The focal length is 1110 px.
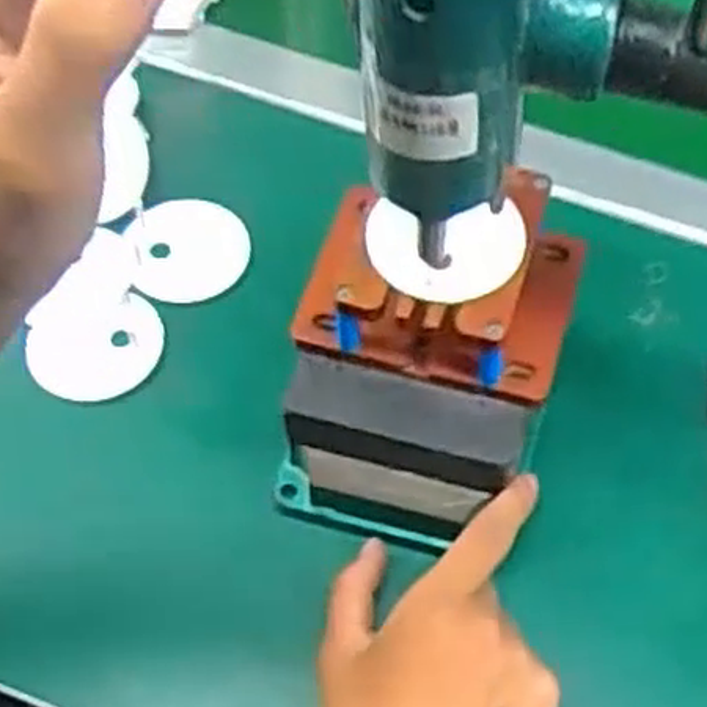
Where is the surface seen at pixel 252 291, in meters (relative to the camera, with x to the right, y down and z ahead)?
(-0.050, -0.029, 0.576)

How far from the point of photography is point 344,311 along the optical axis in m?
0.450

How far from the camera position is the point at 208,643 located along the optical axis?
48.6 centimetres

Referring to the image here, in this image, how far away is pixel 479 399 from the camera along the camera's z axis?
18.34 inches

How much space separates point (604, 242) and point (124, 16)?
378mm

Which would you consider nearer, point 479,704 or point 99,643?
point 479,704

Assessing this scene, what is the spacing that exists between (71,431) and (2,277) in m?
0.254

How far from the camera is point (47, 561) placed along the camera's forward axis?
1.663ft

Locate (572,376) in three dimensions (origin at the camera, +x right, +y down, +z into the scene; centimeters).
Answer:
(11.0, 1.2, 55.0)

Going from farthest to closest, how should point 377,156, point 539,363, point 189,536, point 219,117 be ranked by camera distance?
1. point 219,117
2. point 189,536
3. point 539,363
4. point 377,156

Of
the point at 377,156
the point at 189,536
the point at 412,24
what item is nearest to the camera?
the point at 412,24

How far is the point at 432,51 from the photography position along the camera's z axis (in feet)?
1.054

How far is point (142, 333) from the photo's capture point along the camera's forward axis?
56.1 centimetres

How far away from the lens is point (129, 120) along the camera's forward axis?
1.996 feet

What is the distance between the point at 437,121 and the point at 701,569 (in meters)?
0.262

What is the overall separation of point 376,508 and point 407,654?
0.081 meters

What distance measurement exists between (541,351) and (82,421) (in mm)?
222

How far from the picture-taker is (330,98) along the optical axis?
64.7 centimetres

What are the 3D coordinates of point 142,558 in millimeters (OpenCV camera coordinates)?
(-95, 94, 507)

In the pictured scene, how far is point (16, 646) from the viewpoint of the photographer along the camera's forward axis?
489mm

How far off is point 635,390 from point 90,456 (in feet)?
0.869

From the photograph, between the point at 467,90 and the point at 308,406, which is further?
the point at 308,406

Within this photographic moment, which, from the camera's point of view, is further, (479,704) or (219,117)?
(219,117)
